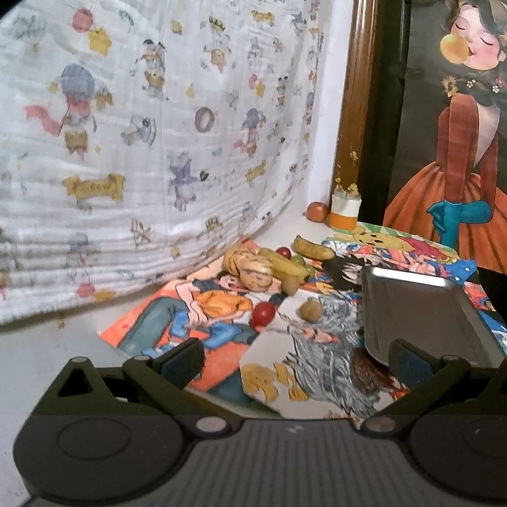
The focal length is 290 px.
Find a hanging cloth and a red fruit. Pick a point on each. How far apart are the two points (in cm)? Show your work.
Hanging cloth: at (137, 137), depth ≈ 24.3 cm
Red fruit: at (263, 314), depth ≈ 33.6 cm
Difference across the image ≈ 22.7 cm
Depth difference = 33.6 - 24.3 = 9.3 cm
Distance = √(difference across the image² + depth difference²) = √(22.7² + 9.3²) = 24.5 cm
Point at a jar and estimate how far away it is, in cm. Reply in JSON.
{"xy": [345, 213], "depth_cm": 77.7}
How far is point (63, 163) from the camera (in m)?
0.18
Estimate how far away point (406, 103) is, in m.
0.87
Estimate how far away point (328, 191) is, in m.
0.88
